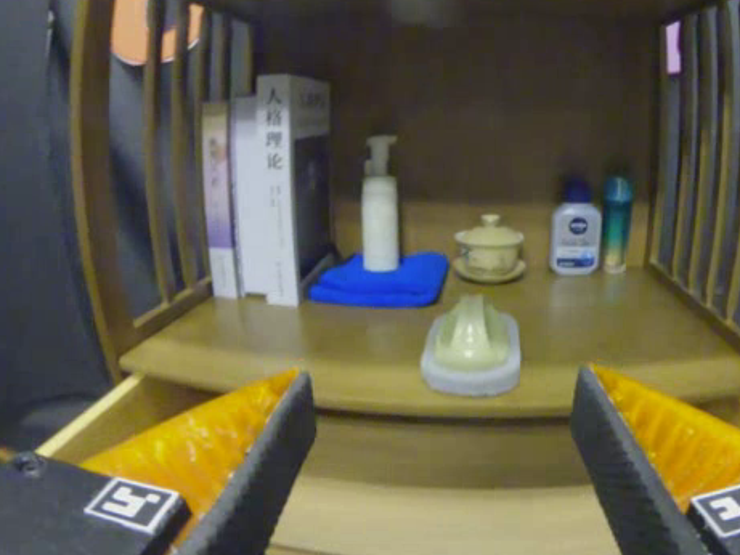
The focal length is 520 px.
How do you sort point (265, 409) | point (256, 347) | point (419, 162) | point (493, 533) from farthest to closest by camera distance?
point (419, 162) > point (256, 347) > point (493, 533) > point (265, 409)

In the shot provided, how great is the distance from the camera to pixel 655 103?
526 millimetres

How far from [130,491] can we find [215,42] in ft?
1.83

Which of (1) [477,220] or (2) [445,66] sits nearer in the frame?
(2) [445,66]

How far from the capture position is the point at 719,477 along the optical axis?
0.08 meters

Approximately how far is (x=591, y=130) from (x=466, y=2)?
9.59 inches

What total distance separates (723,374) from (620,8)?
0.44m

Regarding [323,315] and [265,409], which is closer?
[265,409]

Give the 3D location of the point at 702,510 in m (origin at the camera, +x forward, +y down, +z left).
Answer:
(0.069, 0.053, -0.054)

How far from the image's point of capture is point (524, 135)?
23.30 inches

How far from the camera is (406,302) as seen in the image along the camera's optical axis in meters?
0.54

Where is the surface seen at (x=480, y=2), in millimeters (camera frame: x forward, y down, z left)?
(458, -327, -109)

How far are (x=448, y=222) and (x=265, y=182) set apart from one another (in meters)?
0.26

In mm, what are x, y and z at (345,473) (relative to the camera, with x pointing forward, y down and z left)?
(438, 206, 29)

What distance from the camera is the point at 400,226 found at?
671 millimetres

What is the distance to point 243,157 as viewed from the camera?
0.51 meters

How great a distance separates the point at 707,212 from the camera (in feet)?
1.44

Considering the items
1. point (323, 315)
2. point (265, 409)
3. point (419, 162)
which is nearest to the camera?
point (265, 409)

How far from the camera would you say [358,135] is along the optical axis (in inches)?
25.01

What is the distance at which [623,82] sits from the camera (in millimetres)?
537

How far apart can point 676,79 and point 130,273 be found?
1.20 metres

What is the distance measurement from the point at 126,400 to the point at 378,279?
0.31 metres

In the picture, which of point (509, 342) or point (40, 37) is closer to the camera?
point (509, 342)
